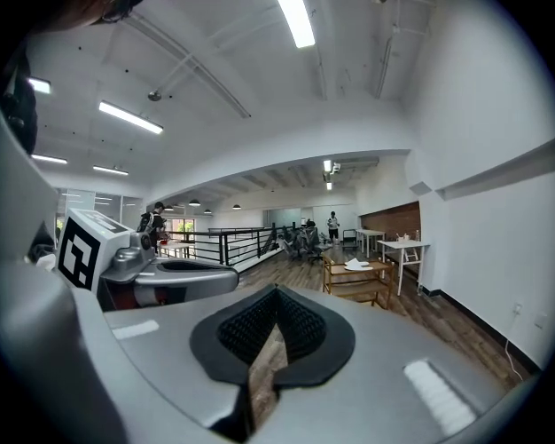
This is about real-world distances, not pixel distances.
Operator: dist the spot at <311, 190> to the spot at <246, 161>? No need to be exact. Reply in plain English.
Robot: approx 3.8 m
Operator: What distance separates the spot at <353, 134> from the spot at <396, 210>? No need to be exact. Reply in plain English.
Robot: Around 2.3 m, point to point.
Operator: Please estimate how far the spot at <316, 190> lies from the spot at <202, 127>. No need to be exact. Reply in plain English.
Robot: Close to 4.7 m.
